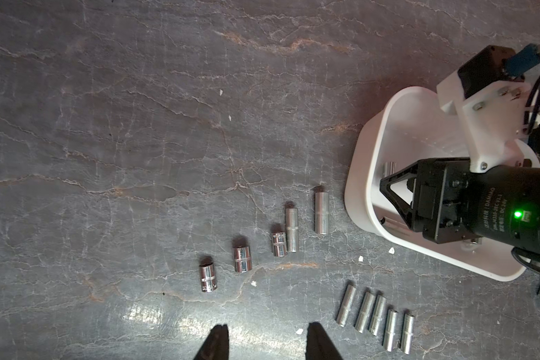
If the short socket near (240, 251) tows the long socket near (368, 300) behind it, which way is the pair heading in the image, right or left?
Answer:
left
If the long socket near (368, 300) were pulled directly toward the short socket near (240, 251), would it move to the right or left in the image?
Answer:
left
